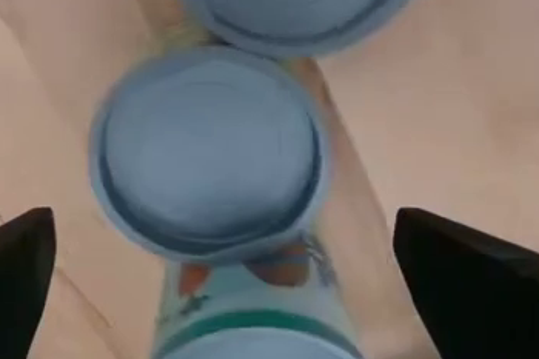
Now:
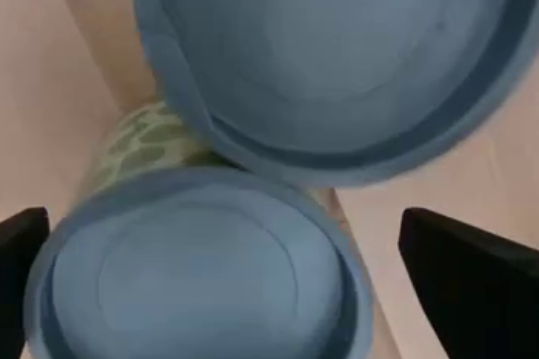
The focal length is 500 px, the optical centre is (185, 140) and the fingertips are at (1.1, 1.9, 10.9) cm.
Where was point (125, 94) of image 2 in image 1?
[156, 21]
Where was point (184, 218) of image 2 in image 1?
[198, 89]
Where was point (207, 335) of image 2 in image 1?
[216, 181]
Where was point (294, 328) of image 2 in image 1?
[279, 175]
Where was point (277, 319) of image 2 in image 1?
[267, 168]
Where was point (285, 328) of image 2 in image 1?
[272, 176]
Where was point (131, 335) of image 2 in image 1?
[161, 181]
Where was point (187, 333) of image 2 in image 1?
[201, 180]
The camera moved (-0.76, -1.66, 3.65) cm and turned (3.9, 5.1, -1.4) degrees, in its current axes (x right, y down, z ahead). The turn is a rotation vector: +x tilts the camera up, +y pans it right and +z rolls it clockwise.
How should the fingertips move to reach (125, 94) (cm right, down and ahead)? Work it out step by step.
Match in image 1: (156, 21)
Lens distortion: small
Without the rotation = (156, 21) rotated by (-3.9, -5.1, 1.4) degrees = (114, 54)
Shift in y = 54 − 94 = -40 px
Pixels from centre = 54 − 140 = -86 px
Depth = (focal length × move down − pixels from centre × move ahead) ÷ shift = (500 × (-1.66) − (-86) × 3.65) ÷ (-40) = (-830 − (-313.9)) ÷ (-40) = -516.1 ÷ (-40) = 12.9 cm
Right of the camera = (x − centre x) × depth ÷ focal length = (125 − 185) × 12.9 ÷ 500 = -1.5 cm
Down from the camera = (y − centre y) × depth ÷ focal length = (94 − 140) × 12.9 ÷ 500 = -1.2 cm
Offset = (right, down, depth) − fingertips = (-1.5, -1.2, 12.9) − (1.1, 1.9, 10.9) = (-2.6, -3.1, 2.0) cm
Between the fingers? no
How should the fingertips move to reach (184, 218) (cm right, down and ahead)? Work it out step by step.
Match in image 1: (198, 89)
Lens distortion: small
Without the rotation = (198, 89) rotated by (-3.9, -5.1, 1.4) degrees = (154, 123)
Shift in y = 123 − 218 = -95 px
Pixels from centre = 123 − 140 = -17 px
Depth = (focal length × move down − pixels from centre × move ahead) ÷ shift = (500 × (-1.66) − (-17) × 3.65) ÷ (-95) = (-830 − (-62.05)) ÷ (-95) = -767.95 ÷ (-95) = 8.1 cm
Right of the camera = (x − centre x) × depth ÷ focal length = (184 − 185) × 8.1 ÷ 500 = 0.0 cm
Down from the camera = (y − centre y) × depth ÷ focal length = (218 − 140) × 8.1 ÷ 500 = 1.3 cm
Offset = (right, down, depth) − fingertips = (0.0, 1.3, 8.1) − (1.1, 1.9, 10.9) = (-1.1, -0.6, -2.8) cm
Between the fingers? maybe
